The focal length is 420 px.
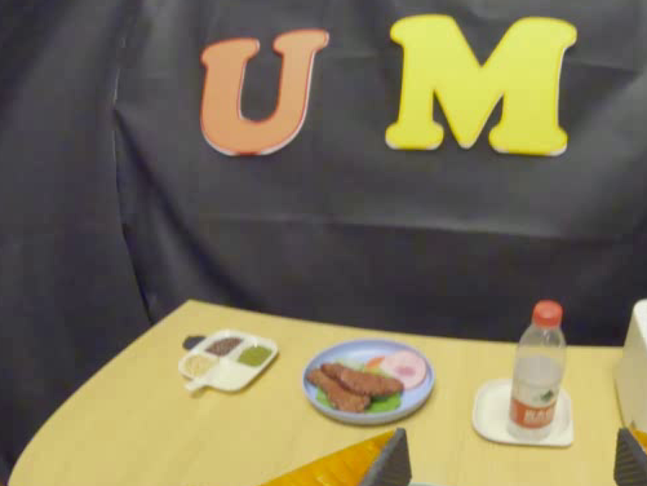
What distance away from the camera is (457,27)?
649mm

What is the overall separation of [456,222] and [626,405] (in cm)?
47.7

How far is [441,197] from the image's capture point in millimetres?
747

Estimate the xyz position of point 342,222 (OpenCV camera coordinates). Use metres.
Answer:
(0.039, -0.045, 0.846)

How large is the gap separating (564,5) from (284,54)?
56.5cm

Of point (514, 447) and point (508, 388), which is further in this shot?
point (508, 388)

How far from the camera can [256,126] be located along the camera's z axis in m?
0.870

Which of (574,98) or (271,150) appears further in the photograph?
(271,150)

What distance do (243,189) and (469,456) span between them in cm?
74.0

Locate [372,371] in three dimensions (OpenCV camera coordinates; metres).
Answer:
(0.066, 0.231, 0.635)

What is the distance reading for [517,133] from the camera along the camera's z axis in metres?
0.657

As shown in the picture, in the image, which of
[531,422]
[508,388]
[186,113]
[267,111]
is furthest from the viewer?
[186,113]

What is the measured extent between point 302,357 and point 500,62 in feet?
2.291

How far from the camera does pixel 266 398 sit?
2.049 ft

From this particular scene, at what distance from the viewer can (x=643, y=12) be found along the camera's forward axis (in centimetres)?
48.1

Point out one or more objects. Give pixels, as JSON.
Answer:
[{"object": "counter", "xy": [134, 440]}]

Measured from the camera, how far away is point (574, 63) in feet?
1.889

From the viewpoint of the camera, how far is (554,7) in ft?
1.830
